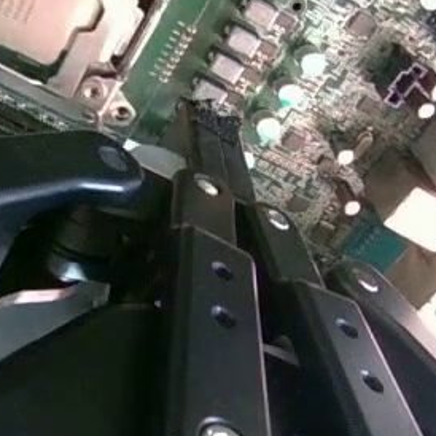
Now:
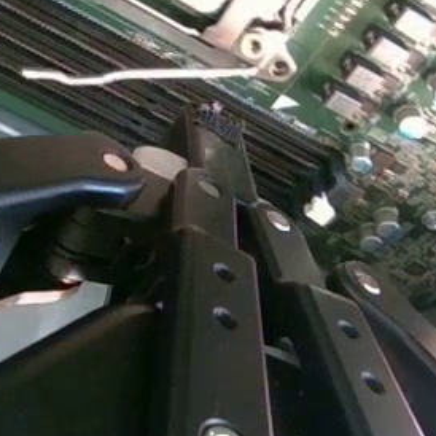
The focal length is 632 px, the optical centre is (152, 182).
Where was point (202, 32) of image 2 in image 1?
[46, 83]
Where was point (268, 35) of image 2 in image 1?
[104, 83]
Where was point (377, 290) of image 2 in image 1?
on the gripper
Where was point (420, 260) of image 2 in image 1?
hidden
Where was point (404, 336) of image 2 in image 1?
on the gripper
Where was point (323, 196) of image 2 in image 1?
hidden
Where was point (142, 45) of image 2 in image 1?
out of view
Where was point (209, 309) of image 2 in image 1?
on the gripper
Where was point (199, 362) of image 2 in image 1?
on the gripper
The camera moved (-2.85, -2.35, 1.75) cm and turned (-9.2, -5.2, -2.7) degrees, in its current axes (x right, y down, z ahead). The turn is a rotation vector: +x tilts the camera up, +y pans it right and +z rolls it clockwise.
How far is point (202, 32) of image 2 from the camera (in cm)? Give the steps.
Match in image 1: (46, 83)
Lens distortion: small
Without the rotation = (46, 83) rotated by (9.2, 5.2, 2.7) degrees = (109, -27)
Shift in x = 109 - 202 = -93 px
Pixels from centre = 109 - 152 = -43 px
Depth = (focal length × move right - pixels from centre × move ahead) / shift = (632 × (-2.85) - (-43) × 1.75) / (-93) = (-1801.2 - (-75.25)) / (-93) = -1725.95 / (-93) = 18.6 cm
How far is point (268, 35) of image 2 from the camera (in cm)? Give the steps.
Match in image 1: (104, 83)
Lens distortion: small
Without the rotation = (104, 83) rotated by (9.2, 5.2, 2.7) degrees = (168, -25)
Shift in x = 168 - 268 = -100 px
Pixels from centre = 168 - 152 = 16 px
Depth = (focal length × move right - pixels from centre × move ahead) / shift = (632 × (-2.85) - 16 × 1.75) / (-100) = (-1801.2 - 28) / (-100) = -1829.2 / (-100) = 18.3 cm
